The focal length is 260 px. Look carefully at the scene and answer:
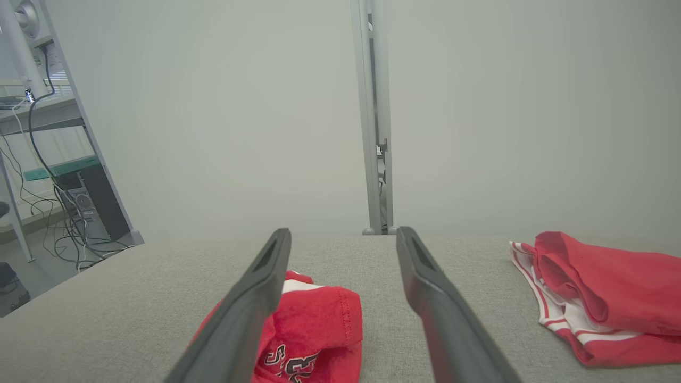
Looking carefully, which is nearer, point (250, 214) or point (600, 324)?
point (600, 324)

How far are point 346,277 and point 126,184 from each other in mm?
1019

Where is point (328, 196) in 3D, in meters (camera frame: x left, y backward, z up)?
(0.036, -0.779, 0.051)

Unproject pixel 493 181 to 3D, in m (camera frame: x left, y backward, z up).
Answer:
(-0.385, -0.654, 0.079)

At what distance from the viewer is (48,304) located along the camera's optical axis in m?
0.379

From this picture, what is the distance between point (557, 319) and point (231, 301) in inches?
11.74

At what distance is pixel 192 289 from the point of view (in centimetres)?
36.4

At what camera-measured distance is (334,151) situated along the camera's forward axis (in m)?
0.725

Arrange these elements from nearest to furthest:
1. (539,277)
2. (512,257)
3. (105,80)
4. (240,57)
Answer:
(539,277) < (512,257) < (240,57) < (105,80)

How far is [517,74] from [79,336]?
0.869 m

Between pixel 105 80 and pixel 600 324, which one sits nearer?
pixel 600 324

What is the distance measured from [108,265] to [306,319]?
1.683 ft

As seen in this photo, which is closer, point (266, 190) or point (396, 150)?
point (396, 150)

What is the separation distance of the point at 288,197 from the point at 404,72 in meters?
0.463

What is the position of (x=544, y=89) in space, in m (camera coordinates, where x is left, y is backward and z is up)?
(-0.444, -0.555, 0.269)

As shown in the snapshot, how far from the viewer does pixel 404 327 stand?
0.849 feet

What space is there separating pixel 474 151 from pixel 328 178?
1.265 ft

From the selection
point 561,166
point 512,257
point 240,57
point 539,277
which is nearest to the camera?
point 539,277

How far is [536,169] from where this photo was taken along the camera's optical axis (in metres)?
0.619

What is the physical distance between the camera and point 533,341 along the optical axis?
0.229 m

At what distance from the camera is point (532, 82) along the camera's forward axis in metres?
0.556

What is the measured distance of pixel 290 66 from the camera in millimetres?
665

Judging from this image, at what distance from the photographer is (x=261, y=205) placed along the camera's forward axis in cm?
84.8
